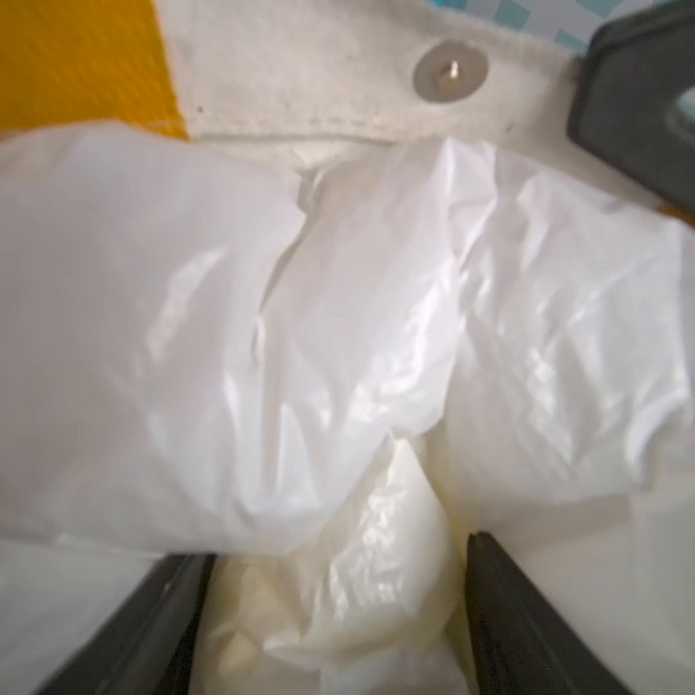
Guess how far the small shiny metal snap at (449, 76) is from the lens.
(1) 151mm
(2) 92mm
(2)

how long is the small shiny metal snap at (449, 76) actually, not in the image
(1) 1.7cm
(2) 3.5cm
(1)

